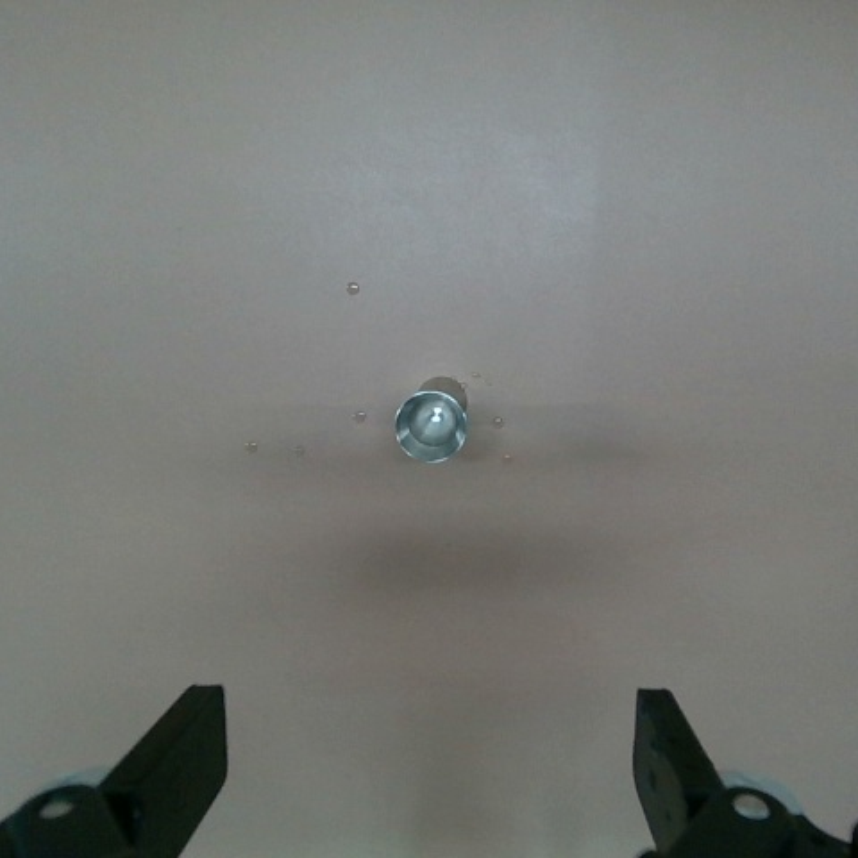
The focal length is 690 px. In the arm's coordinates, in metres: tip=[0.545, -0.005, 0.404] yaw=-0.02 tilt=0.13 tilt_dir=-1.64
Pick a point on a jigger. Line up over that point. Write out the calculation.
Jigger: at (431, 424)
Spot straight below the gripper: (465, 430)
Offset right in the picture ~ -0.023 m
Offset up in the picture ~ 0.005 m
Picture right, in the arm's axes = (cos(yaw), sin(yaw)) = (cos(-0.02), sin(-0.02)) = (1.000, -0.020)
Picture up, in the arm's axes = (-sin(yaw), cos(yaw)) = (0.020, 1.000)
Move = offset right * picture right + offset up * picture up = -0.023 * (1.000, -0.020) + 0.005 * (0.020, 1.000) = (-0.023, 0.005) m
Target = tip + move = (0.545, -0.005) + (-0.023, 0.005) = (0.522, 0.000) m
Length of the move = sqrt((-0.023)**2 + 0.005**2) = 0.024 m
Lined up already (within 0.02 m)? 0.024 >= 0.02, so no
